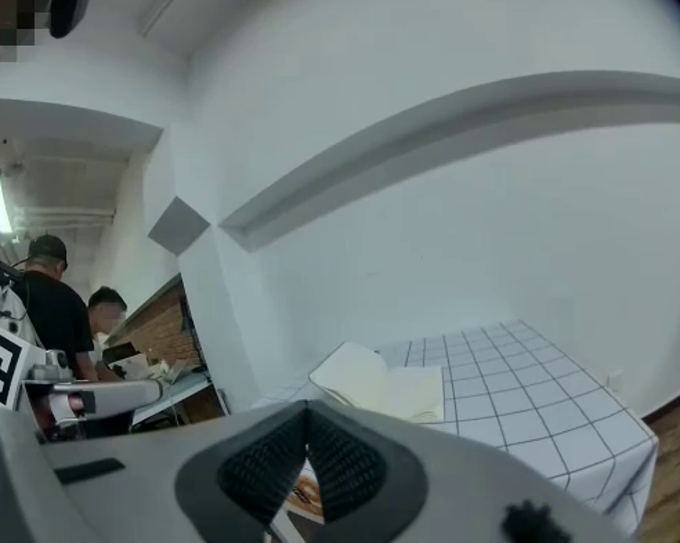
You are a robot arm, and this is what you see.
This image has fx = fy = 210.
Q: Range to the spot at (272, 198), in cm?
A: 83.4 cm
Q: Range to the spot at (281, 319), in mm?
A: 946 mm
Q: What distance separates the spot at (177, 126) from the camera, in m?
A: 0.782 m
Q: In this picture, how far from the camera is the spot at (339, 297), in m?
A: 0.832 m
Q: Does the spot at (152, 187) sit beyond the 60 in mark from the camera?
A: No
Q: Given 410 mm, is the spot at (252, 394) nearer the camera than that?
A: No
